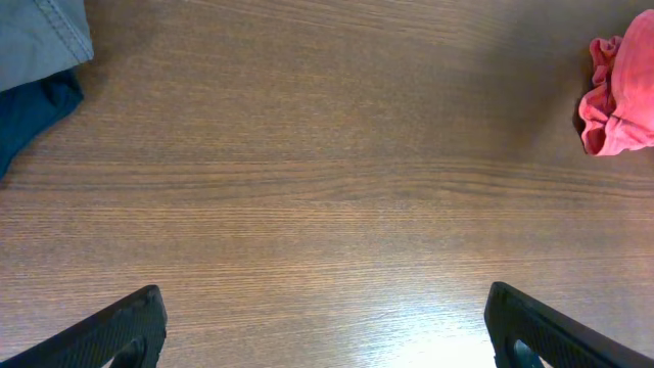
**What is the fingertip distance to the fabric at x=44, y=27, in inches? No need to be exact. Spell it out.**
Ten inches

